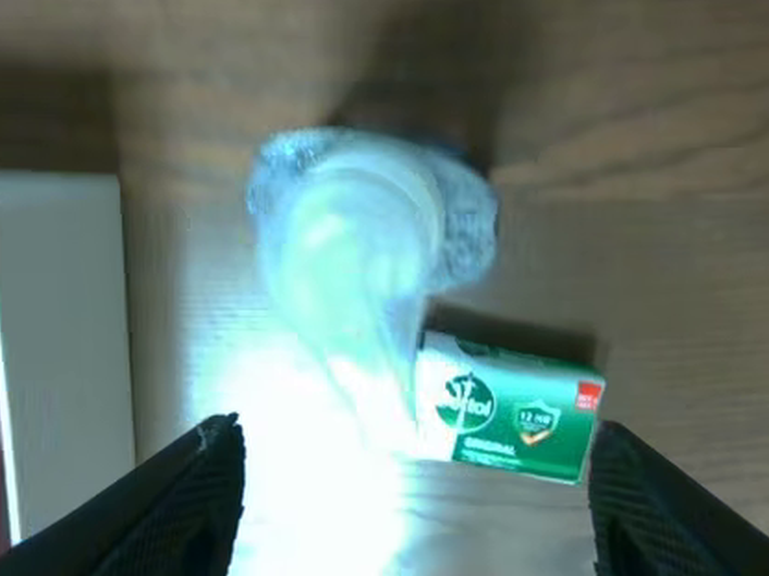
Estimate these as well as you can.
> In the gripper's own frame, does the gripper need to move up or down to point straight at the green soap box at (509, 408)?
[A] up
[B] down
B
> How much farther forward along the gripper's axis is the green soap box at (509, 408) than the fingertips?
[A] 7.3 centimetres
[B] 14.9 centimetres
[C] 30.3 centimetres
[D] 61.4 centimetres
B
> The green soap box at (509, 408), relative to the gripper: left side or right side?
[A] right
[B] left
A
